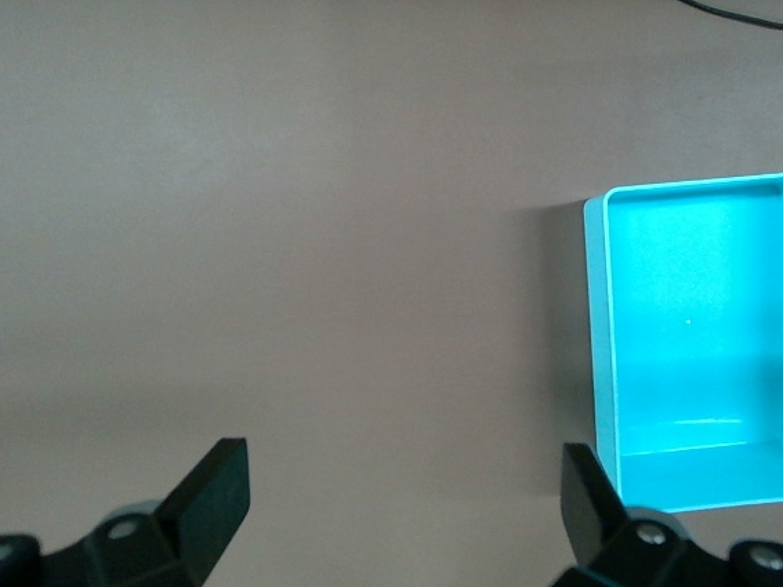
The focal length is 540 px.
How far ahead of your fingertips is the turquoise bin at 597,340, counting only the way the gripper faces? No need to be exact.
39 cm

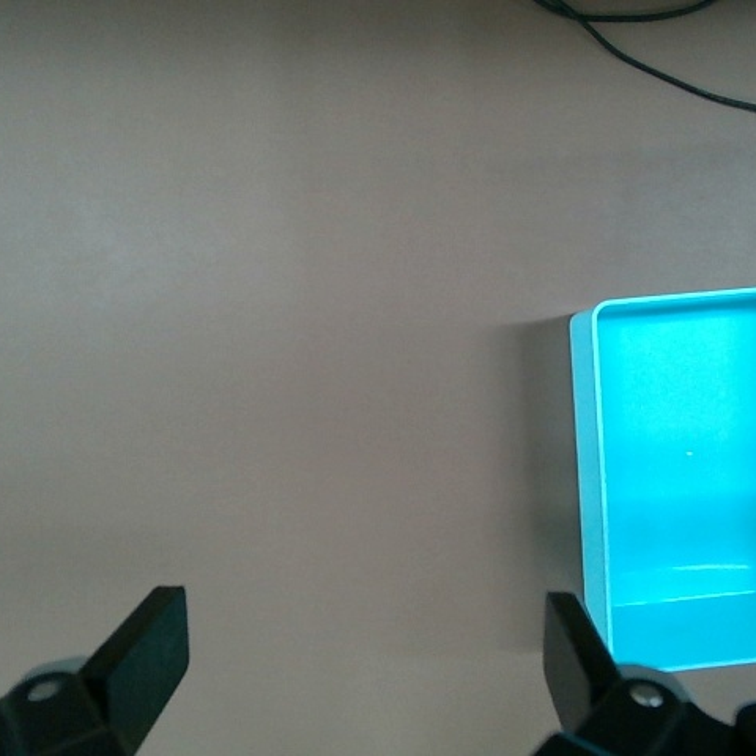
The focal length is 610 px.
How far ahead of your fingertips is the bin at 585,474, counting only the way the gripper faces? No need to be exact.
39 cm

